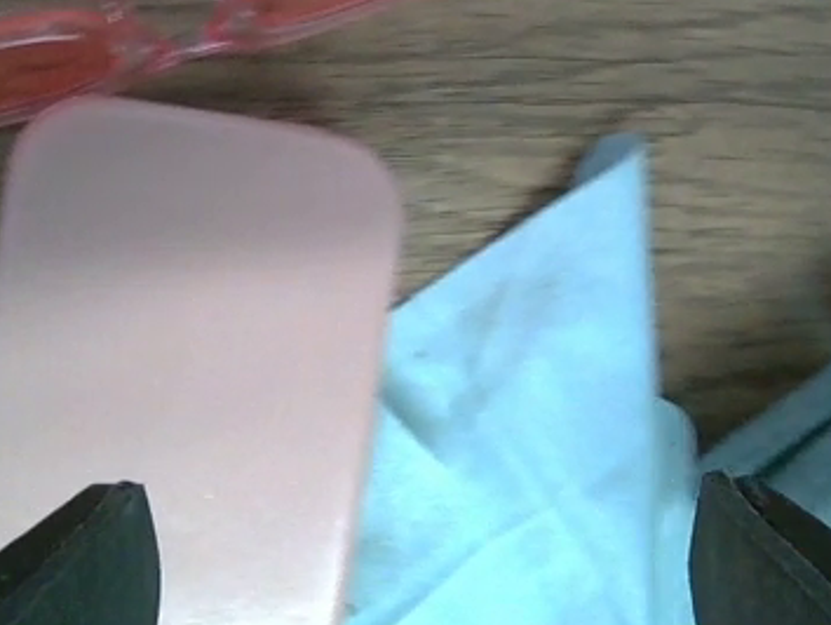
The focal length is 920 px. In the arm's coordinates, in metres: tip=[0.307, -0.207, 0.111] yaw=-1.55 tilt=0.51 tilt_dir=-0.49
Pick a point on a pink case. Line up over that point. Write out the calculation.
Pink case: at (188, 294)
Spot straight below the gripper: (317, 395)
Gap right in the picture ≈ -0.022 m
Gap up in the picture ≈ 0.018 m
Picture right, in the arm's axes = (cos(yaw), sin(yaw)) = (cos(-1.55), sin(-1.55)) = (0.021, -1.000)
Picture up, in the arm's axes = (-sin(yaw), cos(yaw)) = (1.000, 0.021)
Move = gap right · picture right + gap up · picture up = -0.022 · (0.021, -1.000) + 0.018 · (1.000, 0.021) = (0.018, 0.022) m
Target = tip + move = (0.307, -0.207) + (0.018, 0.022) = (0.325, -0.185) m
Distance to move = √(0.018² + 0.022²) = 0.028 m
Lined up before the move (within 0.02 m)? 0.028 ≥ 0.02, so no
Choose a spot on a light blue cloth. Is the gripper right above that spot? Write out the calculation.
Light blue cloth: at (517, 600)
Spot straight below the gripper: (317, 395)
Gap right in the picture ≈ 0.049 m
Gap up in the picture ≈ -0.054 m
Picture right, in the arm's axes = (cos(yaw), sin(yaw)) = (cos(-1.55), sin(-1.55)) = (0.021, -1.000)
Picture up, in the arm's axes = (-sin(yaw), cos(yaw)) = (1.000, 0.021)
Move = gap right · picture right + gap up · picture up = 0.049 · (0.021, -1.000) + (-0.054) · (1.000, 0.021) = (-0.053, -0.050) m
Target = tip + move = (0.307, -0.207) + (-0.053, -0.050) = (0.254, -0.257) m
Distance to move = √((-0.053)² + (-0.050)²) = 0.073 m
Lined up (within 0.02 m)? 0.073 ≥ 0.02, so no
